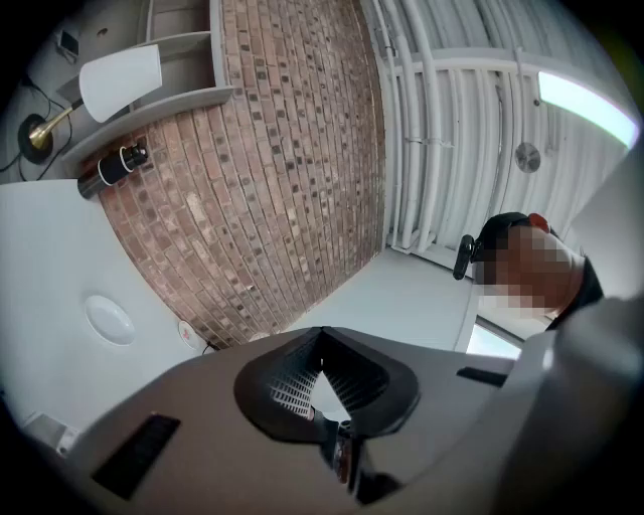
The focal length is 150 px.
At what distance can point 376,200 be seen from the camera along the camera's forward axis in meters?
1.323

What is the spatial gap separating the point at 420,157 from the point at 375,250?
1049 millimetres

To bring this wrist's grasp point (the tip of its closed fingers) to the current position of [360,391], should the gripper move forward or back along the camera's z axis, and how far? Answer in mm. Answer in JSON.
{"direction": "back", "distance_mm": 44}

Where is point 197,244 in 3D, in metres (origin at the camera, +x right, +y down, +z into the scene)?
(-0.510, -0.041, 0.527)

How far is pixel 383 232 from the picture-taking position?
5.461 ft

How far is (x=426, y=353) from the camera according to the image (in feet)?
0.193

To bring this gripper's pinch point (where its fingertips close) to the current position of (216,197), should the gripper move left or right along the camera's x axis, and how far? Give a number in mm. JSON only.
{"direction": "left", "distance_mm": 426}

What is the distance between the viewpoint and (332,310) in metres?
1.232

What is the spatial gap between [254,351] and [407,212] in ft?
5.023

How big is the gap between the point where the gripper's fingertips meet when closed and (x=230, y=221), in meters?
0.656

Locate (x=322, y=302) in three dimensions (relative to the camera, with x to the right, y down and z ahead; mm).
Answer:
(11, 416, 1294)

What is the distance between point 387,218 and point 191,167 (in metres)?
1.723

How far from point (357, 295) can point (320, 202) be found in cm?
88.9

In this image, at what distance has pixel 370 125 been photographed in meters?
0.920

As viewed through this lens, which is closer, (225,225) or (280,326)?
(225,225)

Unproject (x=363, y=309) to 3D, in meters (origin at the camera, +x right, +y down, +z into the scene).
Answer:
(0.363, 0.466, 1.229)

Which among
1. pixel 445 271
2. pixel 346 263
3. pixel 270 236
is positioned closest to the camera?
pixel 270 236

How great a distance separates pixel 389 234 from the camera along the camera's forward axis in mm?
1772

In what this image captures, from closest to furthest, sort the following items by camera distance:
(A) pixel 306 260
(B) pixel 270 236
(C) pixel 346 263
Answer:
(B) pixel 270 236, (A) pixel 306 260, (C) pixel 346 263

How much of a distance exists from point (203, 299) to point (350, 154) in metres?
1.211

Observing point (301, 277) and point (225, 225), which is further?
point (301, 277)

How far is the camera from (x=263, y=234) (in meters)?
0.720

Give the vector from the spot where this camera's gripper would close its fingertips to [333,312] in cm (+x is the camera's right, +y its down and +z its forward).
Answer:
(9.5, 42.8, 111.0)

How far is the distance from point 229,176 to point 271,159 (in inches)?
7.93

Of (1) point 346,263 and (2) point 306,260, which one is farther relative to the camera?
(1) point 346,263

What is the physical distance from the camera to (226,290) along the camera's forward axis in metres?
0.684

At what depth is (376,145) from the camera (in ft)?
3.452
